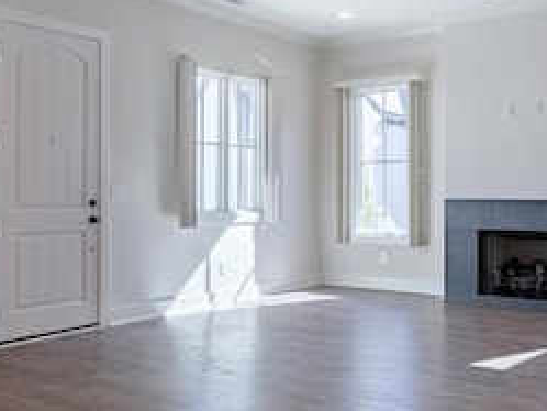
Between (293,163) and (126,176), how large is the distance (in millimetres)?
2264

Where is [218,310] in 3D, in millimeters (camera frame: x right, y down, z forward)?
(-481, 943, 6320)

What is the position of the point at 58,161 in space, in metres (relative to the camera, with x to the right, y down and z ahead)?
(-1.58, -0.33, 5.21)

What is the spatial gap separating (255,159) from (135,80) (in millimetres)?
1684

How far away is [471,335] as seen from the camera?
16.9ft

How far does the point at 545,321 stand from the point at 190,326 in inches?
114

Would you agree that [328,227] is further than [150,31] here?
Yes

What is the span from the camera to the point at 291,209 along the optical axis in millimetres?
7479

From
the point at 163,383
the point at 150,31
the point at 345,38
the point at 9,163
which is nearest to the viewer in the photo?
the point at 163,383

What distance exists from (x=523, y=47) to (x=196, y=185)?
326 cm

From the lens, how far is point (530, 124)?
6.21 meters

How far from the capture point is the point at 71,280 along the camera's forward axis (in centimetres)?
534

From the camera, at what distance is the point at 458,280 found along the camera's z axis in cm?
670

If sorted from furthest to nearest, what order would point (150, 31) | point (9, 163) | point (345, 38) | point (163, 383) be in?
point (345, 38)
point (150, 31)
point (9, 163)
point (163, 383)

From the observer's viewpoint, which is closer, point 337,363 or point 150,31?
point 337,363

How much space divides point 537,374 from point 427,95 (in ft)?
12.4

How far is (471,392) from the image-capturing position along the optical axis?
3701 millimetres

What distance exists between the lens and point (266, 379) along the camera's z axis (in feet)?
13.2

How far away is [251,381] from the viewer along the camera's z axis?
3.98m

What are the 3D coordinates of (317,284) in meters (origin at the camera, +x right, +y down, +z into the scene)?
(0.51, 0.89, 7.86)

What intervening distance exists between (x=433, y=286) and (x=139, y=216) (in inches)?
124

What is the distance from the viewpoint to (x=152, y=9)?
5.92 metres

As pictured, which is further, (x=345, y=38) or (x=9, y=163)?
(x=345, y=38)
